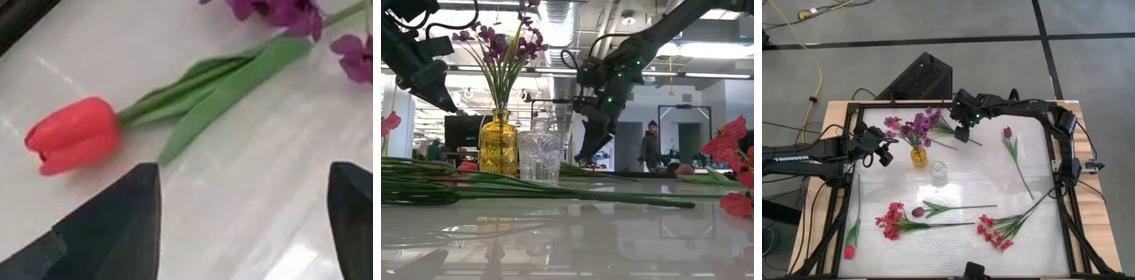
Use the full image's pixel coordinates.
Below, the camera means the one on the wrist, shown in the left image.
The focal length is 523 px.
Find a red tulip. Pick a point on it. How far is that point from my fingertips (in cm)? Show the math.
Where the fingertips would meet: pixel (245, 189), depth ≈ 11.0 cm
Red tulip: pixel (71, 132), depth ≈ 26.4 cm
Forward = object depth − fingertip depth = 26.4 − 11.0 = 15.4 cm
Right of the fingertips ≈ -7.4 cm
Down from the fingertips ≈ -0.2 cm
Total distance = √(forward² + right² + down²) = √(15.4² + (-7.4)² + (-0.2)²) = 17.1 cm
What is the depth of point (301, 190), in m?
0.250
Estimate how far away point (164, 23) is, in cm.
31.6
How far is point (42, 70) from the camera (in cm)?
32.0
